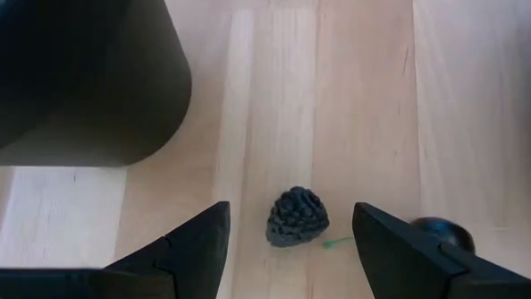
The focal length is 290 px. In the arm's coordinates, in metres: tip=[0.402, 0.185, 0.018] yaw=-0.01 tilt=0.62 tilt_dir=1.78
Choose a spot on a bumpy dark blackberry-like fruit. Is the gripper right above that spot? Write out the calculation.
Bumpy dark blackberry-like fruit: at (297, 223)
Where the gripper would land: (294, 215)
Gap right in the picture ≈ 0.000 m
Gap up in the picture ≈ -0.003 m
Picture right, in the arm's axes = (cos(yaw), sin(yaw)) = (cos(-0.01), sin(-0.01)) = (1.000, -0.010)
Picture up, in the arm's axes = (-sin(yaw), cos(yaw)) = (0.010, 1.000)
Move = gap right × picture right + gap up × picture up = 0.000 × (1.000, -0.010) + (-0.003) × (0.010, 1.000) = (0.000, -0.003) m
Goal = tip + move = (0.402, 0.185) + (0.000, -0.003) = (0.402, 0.182) m
Length of the move = √(0.000² + (-0.003)²) = 0.003 m
Lined up (within 0.02 m)? 0.003 < 0.02, so yes
